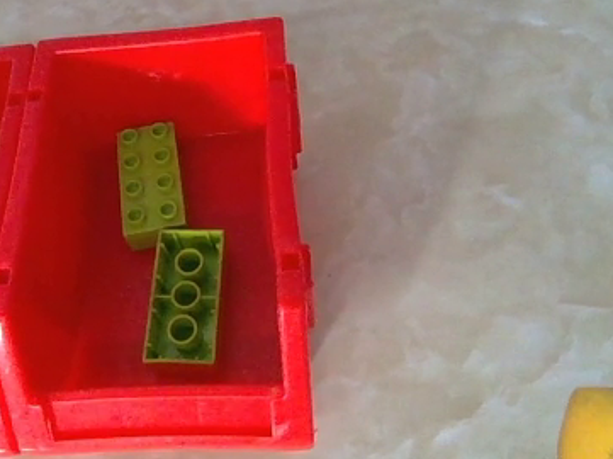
The breadth of the lime green lego at (182, 325) is about 3.1 cm.
At full length, the lime green lego at (182, 325) measures close to 6.2 cm.
The depth of the lime green lego at (182, 325) is 29.9 cm.
